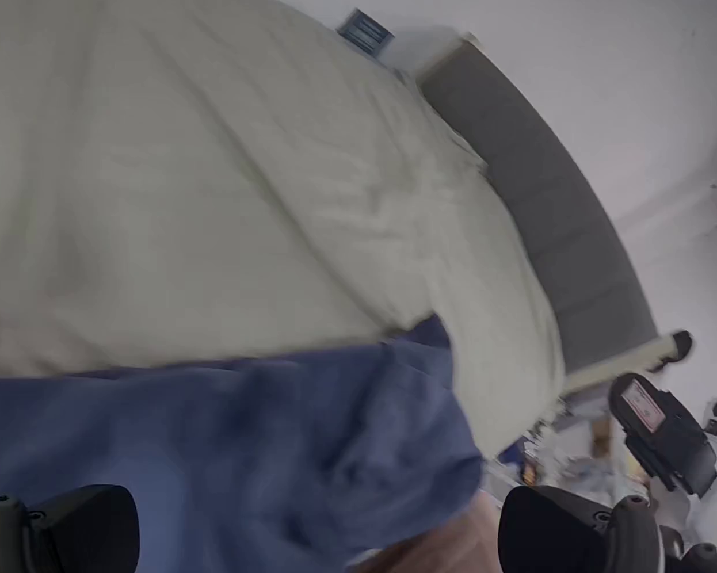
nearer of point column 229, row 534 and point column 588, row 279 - point column 229, row 534
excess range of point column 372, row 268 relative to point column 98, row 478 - 25 centimeters
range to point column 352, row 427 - 22 centimeters
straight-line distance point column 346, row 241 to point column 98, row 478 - 30 centimeters
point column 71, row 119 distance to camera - 17 centimeters
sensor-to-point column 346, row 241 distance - 35 centimeters
